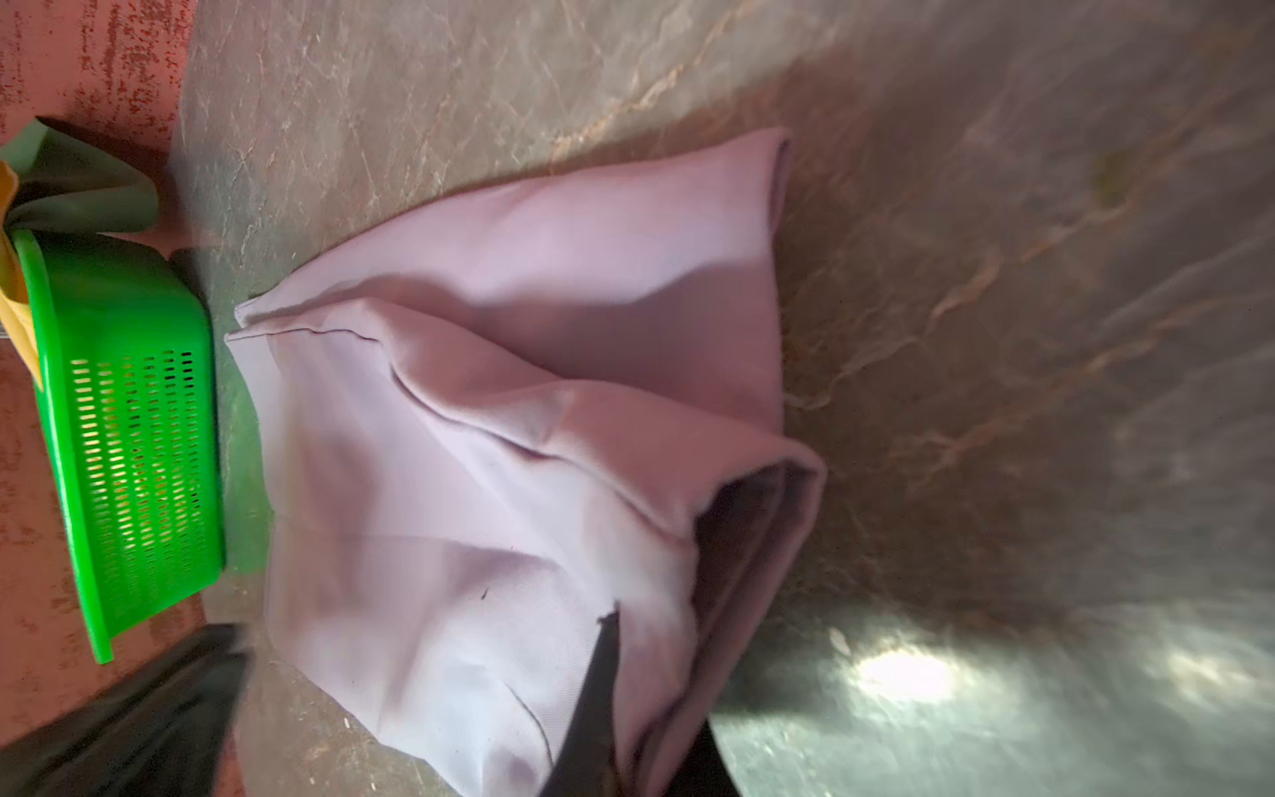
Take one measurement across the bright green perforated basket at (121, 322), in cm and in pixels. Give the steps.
Real span ≈ 33.6 cm
Opposite edges: (103, 236), (161, 610)
Apparent span = √((161 - 103)² + (610 - 236)²) = 378 px
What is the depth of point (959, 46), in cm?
8.0
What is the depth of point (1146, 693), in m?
0.077
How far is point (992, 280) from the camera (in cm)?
8.2
